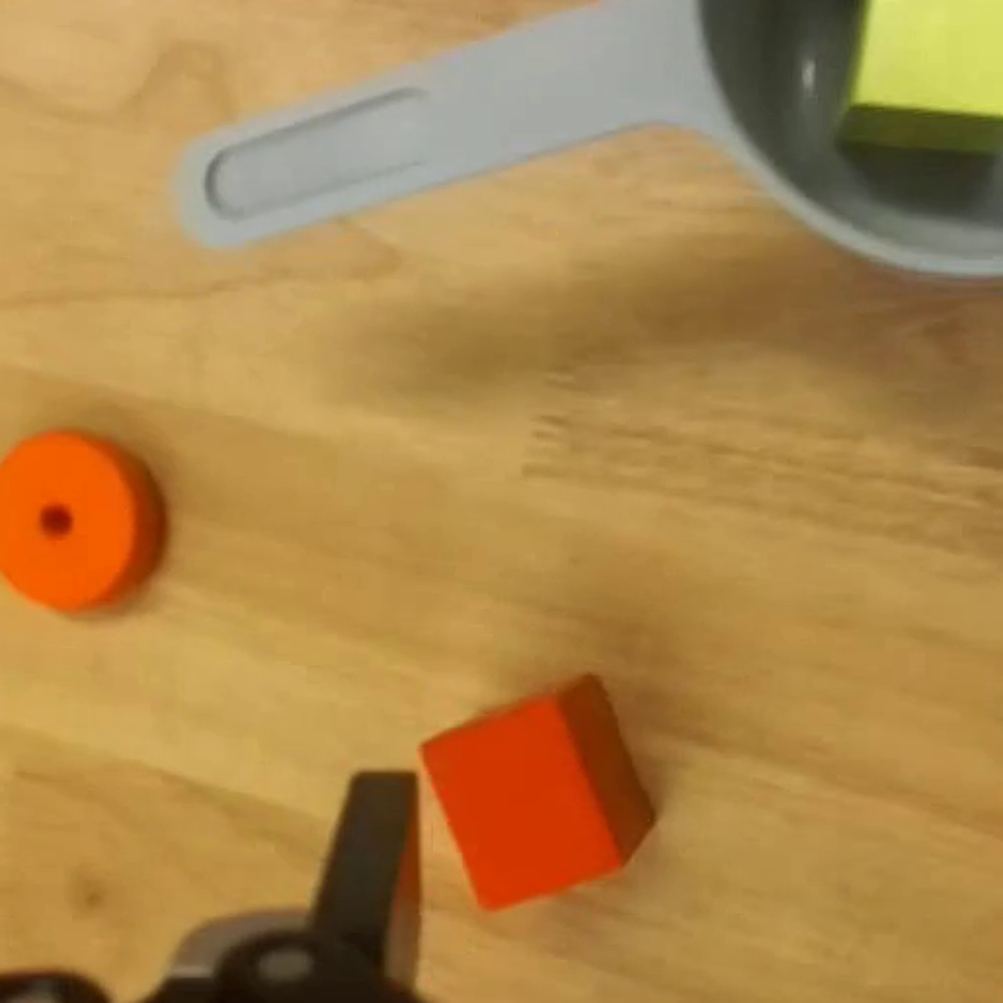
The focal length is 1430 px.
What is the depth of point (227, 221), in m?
0.23
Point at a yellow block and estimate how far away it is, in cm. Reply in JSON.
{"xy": [910, 110], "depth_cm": 22.1}
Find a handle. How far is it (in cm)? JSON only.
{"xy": [590, 77], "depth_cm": 20.5}
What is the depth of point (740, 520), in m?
0.26
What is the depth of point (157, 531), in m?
0.29
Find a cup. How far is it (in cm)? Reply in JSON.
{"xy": [711, 51], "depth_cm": 20.2}
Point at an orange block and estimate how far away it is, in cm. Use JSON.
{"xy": [529, 769], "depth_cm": 24.5}
